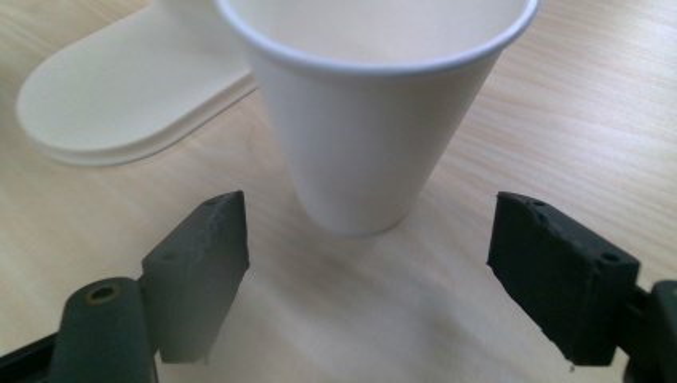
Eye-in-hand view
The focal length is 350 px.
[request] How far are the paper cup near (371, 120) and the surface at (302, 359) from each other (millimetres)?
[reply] 88 millimetres
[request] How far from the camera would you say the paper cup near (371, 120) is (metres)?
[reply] 0.081 metres
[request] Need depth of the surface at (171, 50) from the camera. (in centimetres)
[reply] 19.9 centimetres
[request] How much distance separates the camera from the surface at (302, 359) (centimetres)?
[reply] 12.1 centimetres
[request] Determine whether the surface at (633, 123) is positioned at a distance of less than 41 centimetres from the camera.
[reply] yes
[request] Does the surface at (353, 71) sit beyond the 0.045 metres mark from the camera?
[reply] yes
